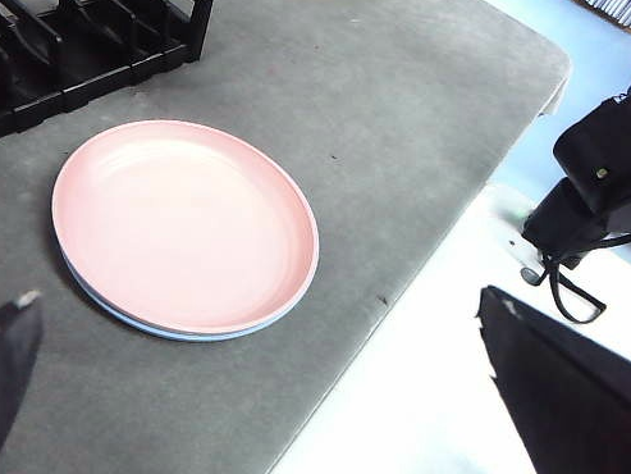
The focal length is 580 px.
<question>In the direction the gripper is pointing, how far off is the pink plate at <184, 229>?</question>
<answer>31.0 centimetres</answer>
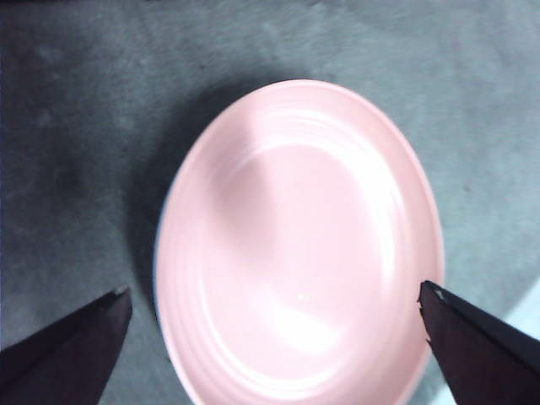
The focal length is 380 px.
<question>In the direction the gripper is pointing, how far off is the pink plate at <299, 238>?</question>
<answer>10.6 centimetres</answer>
